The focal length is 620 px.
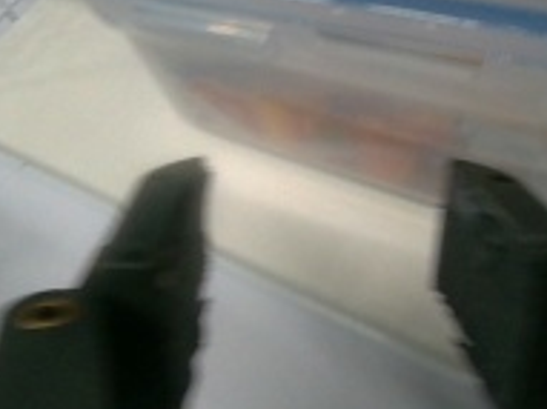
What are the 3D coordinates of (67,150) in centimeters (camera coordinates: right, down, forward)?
(-7.0, -1.9, 20.9)

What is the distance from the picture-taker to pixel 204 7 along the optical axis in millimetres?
135

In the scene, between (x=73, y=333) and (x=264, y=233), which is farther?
(x=264, y=233)

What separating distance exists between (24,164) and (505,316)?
197mm

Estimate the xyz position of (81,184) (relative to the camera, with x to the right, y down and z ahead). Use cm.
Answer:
(-6.2, -0.7, 20.0)

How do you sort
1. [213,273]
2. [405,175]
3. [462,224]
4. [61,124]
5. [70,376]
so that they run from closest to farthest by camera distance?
[70,376] < [462,224] < [405,175] < [213,273] < [61,124]

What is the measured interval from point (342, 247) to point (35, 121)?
128 mm

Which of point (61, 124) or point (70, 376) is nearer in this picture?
point (70, 376)

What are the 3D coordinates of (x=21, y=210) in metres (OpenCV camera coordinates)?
(-0.089, 0.002, 0.218)

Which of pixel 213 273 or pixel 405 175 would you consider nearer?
pixel 405 175

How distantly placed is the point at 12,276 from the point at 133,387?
139 millimetres

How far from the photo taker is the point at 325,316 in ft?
0.535

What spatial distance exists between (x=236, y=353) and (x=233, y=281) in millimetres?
21

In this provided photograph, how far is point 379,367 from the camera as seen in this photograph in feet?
0.500

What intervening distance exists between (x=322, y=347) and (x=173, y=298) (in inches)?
3.46

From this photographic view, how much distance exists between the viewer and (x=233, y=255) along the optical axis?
0.169 metres

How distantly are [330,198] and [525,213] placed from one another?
0.089m

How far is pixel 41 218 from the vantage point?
213 millimetres

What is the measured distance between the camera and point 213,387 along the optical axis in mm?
162

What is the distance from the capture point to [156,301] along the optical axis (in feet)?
0.250

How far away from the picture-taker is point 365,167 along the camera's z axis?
0.161 metres

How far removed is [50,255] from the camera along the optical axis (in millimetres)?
203

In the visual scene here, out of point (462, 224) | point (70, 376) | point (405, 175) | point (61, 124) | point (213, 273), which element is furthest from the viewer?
point (61, 124)
